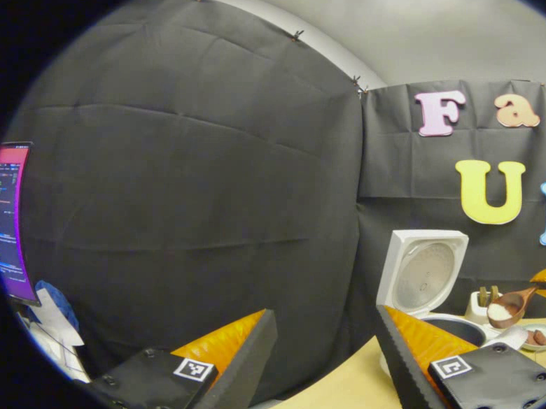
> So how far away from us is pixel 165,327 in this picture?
20.5 inches
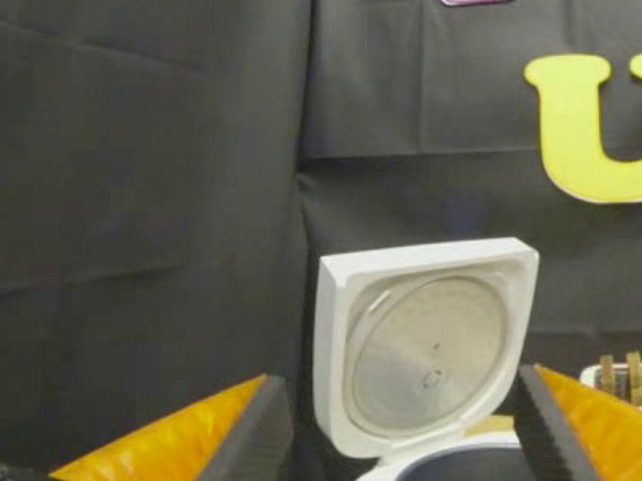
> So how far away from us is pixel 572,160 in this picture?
34.0 inches
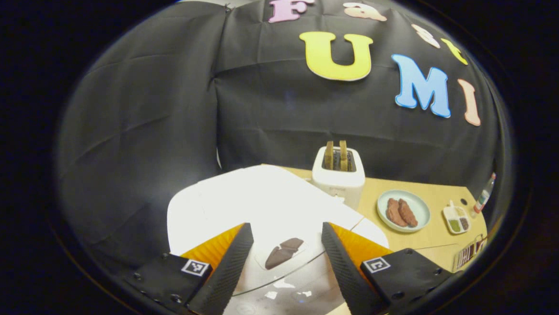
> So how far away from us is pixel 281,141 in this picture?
29.9 inches
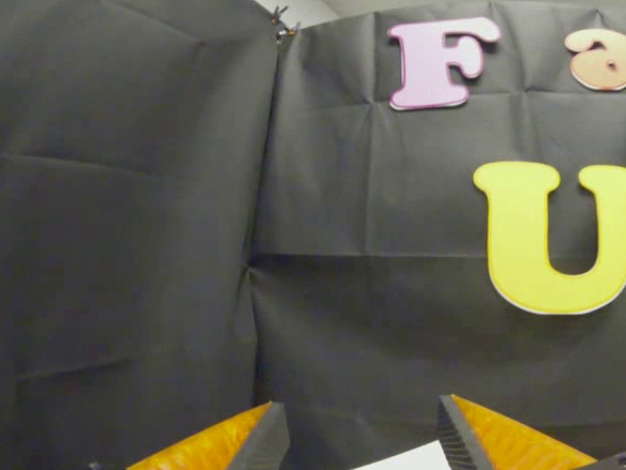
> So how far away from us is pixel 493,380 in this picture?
20.7 inches
